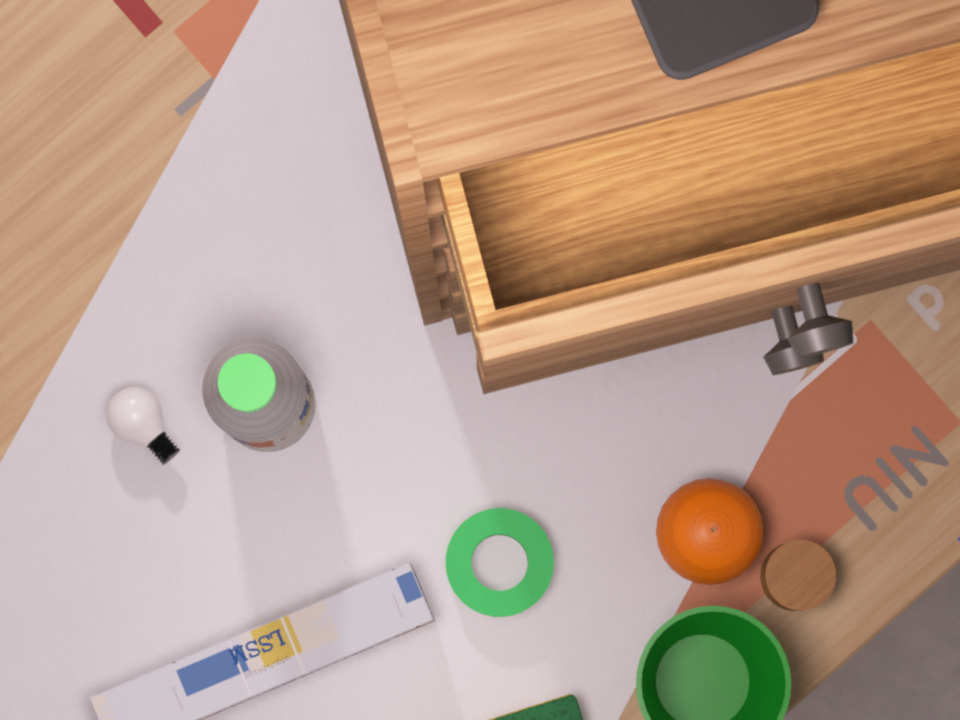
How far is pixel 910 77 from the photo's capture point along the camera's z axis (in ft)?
4.296

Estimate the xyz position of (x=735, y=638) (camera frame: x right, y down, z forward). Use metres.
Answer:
(0.143, 0.156, 1.698)

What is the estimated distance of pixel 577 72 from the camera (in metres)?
1.206

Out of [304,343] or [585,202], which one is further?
[304,343]

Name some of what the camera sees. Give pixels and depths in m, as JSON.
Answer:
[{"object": "box", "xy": [273, 652], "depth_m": 1.676}]

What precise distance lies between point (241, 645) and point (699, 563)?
0.258 m

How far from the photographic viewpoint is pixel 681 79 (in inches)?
47.34

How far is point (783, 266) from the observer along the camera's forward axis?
1212 mm

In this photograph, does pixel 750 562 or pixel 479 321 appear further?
pixel 750 562

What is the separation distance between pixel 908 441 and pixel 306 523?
0.348 meters

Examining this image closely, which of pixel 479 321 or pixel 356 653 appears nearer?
pixel 479 321

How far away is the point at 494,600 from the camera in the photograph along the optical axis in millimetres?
1707

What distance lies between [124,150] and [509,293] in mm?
509

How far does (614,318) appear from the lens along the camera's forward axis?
1210 millimetres

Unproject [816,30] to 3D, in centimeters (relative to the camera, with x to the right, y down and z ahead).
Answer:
(13.4, -13.1, 120.7)

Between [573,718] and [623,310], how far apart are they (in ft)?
1.732

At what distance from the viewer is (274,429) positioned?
1625 mm

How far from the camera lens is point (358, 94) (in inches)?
69.02
